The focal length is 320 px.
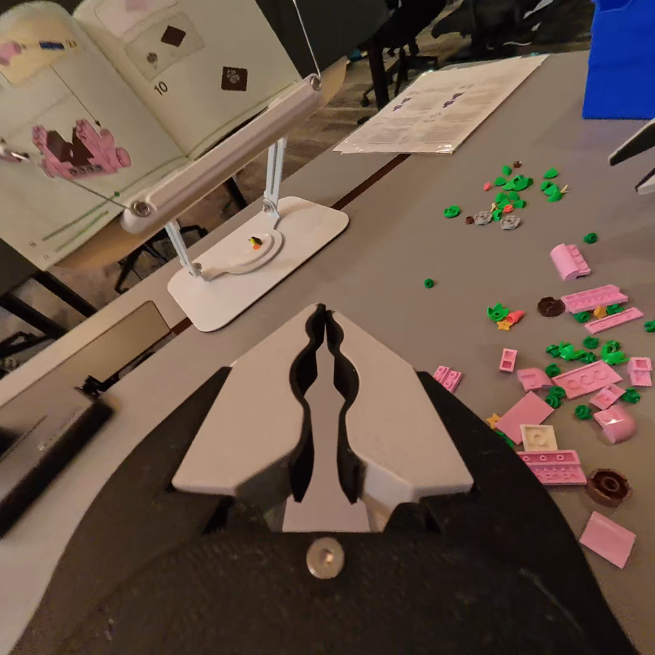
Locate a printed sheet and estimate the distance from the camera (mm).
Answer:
(440, 108), 515 mm

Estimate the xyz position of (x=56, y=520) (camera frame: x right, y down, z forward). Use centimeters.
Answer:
(-22.2, 15.9, 25.6)

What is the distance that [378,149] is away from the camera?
0.495 meters

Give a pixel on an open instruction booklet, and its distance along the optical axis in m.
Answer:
(109, 99), 0.221 m

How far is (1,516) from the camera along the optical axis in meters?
0.259

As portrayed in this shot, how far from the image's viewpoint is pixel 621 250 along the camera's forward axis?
0.243m

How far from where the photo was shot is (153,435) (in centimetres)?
7.5

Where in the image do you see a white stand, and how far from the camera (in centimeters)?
[265, 259], 39.0 centimeters

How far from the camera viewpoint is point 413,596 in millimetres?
44

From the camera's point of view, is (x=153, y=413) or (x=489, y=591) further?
(x=153, y=413)

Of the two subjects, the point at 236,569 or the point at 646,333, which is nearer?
the point at 236,569

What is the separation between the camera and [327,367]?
26.5 centimetres

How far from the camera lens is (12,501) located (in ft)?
0.863

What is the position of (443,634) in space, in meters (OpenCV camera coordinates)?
(0.016, 0.041, 0.040)

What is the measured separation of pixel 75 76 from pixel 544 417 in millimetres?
358

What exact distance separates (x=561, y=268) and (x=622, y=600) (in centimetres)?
20.7

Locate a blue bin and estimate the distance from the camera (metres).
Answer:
[644, 46], 0.295 metres

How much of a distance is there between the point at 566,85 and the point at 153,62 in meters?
0.497

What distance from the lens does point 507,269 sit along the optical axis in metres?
0.269

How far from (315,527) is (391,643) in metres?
0.171

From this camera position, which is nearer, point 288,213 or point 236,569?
point 236,569
